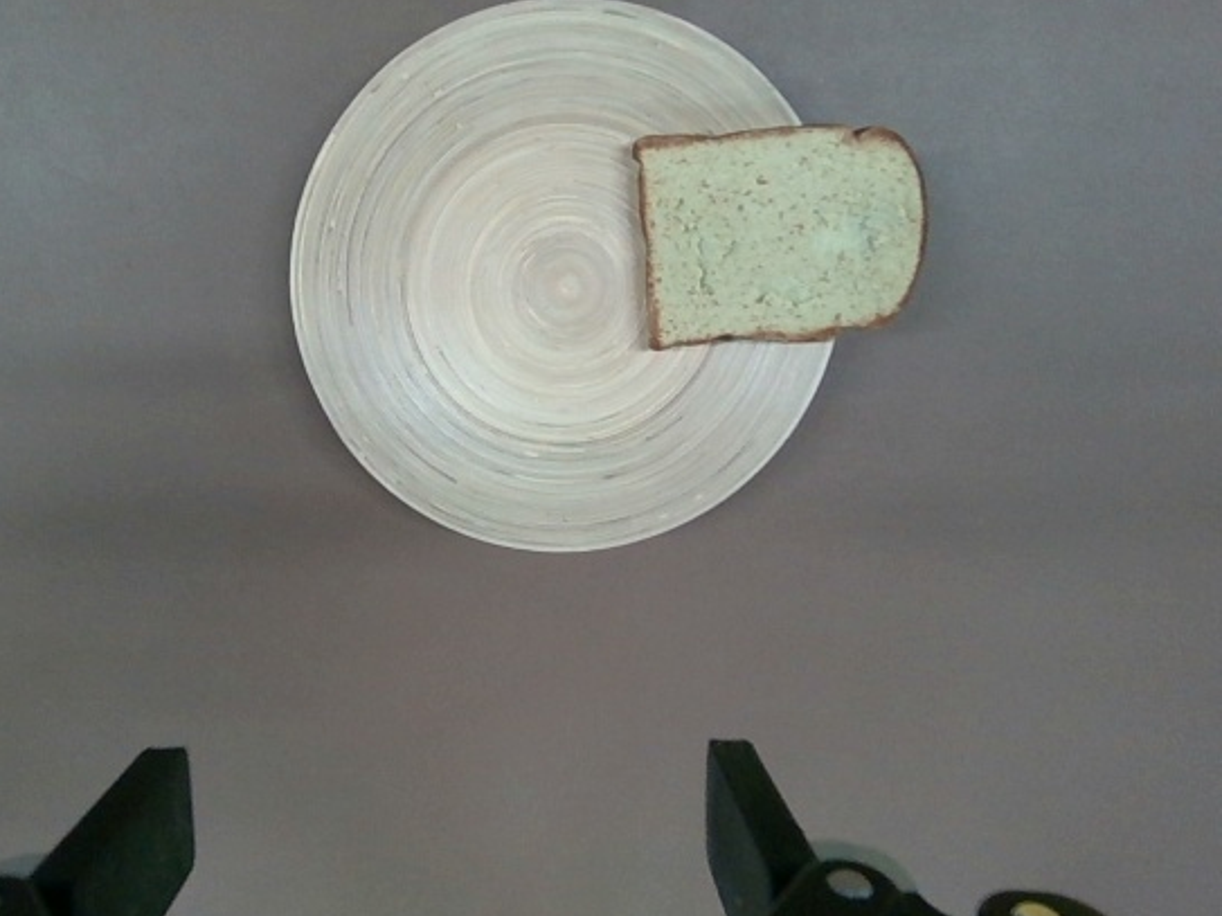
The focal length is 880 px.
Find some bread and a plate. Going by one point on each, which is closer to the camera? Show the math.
Bread: at (782, 232), depth ≈ 45.4 cm
Plate: at (527, 286), depth ≈ 50.6 cm
Compare the depths: 45.4 < 50.6
Closer to the camera: bread
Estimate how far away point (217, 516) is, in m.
0.552
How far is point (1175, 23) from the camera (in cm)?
47.0
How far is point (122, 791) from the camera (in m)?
0.134
